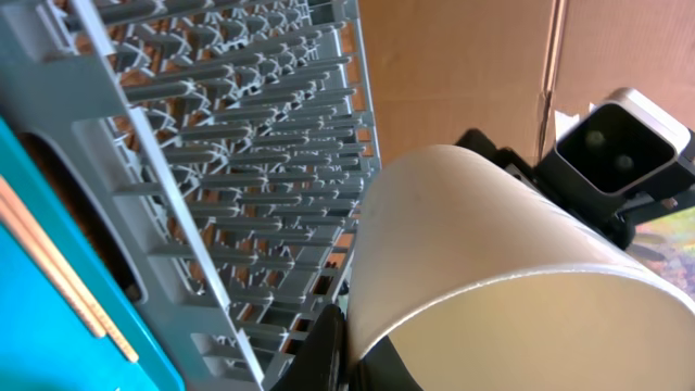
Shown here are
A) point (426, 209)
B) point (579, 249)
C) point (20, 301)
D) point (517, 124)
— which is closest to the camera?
point (579, 249)

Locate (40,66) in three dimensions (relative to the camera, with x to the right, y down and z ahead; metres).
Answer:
(-0.169, -0.072, 0.192)

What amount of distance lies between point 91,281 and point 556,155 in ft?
1.10

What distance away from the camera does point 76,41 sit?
7.16 inches

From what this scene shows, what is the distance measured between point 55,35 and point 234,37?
239mm

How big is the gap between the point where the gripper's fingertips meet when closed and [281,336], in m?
0.30

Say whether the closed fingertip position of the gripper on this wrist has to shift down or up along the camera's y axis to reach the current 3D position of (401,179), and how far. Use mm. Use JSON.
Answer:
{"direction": "up", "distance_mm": 39}

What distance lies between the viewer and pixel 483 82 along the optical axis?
2.608 ft

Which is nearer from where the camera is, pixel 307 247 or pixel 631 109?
pixel 631 109

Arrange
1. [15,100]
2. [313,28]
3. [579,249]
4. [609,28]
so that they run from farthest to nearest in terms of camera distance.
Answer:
[609,28] → [313,28] → [15,100] → [579,249]

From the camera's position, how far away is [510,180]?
105 millimetres

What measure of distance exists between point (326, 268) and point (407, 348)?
431 mm

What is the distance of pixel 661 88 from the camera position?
71.7 centimetres

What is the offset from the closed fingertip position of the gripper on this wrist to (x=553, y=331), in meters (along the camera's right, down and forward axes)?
(0.062, 0.007, 0.010)

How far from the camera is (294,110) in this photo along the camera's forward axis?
0.53 meters

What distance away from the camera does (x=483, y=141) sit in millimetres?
209

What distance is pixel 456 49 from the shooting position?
0.77 metres

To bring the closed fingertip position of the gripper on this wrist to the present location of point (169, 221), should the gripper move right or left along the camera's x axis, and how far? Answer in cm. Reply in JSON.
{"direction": "left", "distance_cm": 13.0}

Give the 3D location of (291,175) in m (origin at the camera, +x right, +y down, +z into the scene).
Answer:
(-0.074, -0.028, 0.459)

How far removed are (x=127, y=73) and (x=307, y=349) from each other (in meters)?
0.31

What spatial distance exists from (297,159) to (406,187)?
15.97 inches

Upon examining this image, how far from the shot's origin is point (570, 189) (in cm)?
20.6

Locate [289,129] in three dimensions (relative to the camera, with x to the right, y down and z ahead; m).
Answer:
(-0.080, -0.091, 0.477)

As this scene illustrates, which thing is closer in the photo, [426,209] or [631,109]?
[426,209]

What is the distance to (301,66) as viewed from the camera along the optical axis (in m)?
0.52

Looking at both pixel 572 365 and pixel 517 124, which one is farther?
pixel 517 124

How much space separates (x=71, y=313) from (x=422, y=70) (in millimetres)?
774
